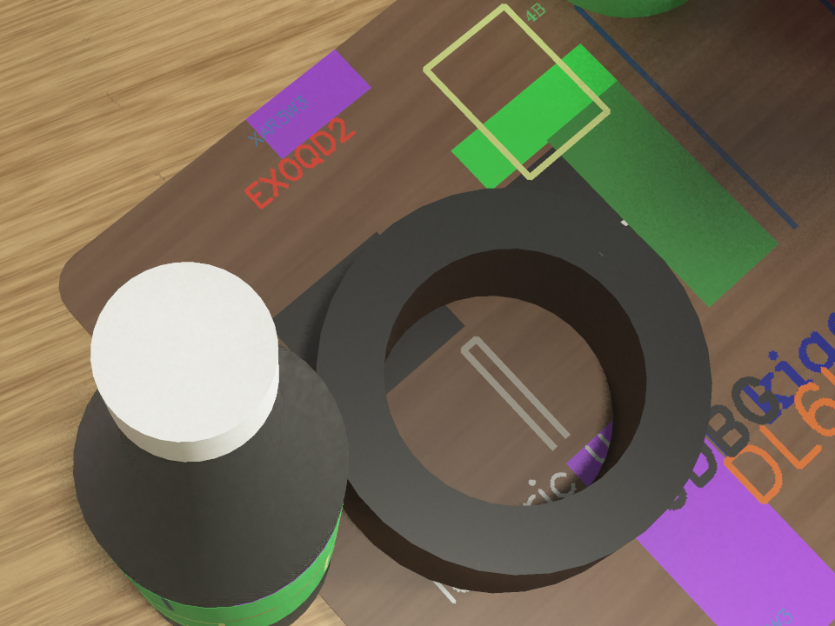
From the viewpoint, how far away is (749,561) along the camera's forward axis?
481 mm

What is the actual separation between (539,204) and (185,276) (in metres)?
0.220

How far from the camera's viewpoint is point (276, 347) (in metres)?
0.249

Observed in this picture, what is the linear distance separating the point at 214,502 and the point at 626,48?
11.25 inches

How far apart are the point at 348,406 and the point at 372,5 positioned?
160mm

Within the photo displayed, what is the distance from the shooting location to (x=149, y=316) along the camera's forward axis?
249 mm

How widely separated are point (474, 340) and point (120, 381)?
256 mm

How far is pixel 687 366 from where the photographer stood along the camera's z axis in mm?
446

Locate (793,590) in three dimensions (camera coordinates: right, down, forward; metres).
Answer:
(0.117, 0.086, 0.479)

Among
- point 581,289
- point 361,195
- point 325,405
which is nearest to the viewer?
point 325,405

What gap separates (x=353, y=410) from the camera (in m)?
0.435

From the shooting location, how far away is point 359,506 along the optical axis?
44.1cm

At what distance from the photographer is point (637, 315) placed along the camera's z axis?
449 millimetres

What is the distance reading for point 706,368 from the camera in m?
0.447

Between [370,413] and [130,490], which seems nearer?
[130,490]

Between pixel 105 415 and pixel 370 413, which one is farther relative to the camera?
pixel 370 413

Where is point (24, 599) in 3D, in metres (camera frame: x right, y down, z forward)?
(-0.118, 0.086, 0.461)
